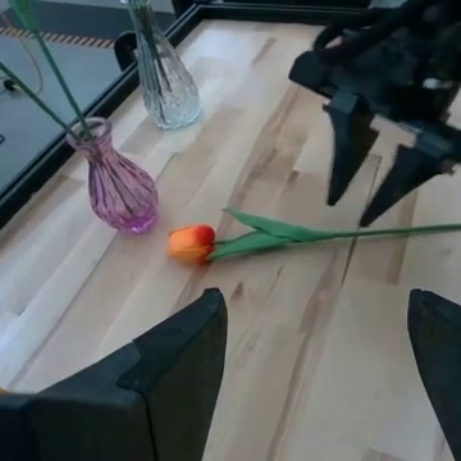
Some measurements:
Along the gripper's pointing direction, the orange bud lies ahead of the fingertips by 0.246 m.
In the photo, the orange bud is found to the left of the gripper.
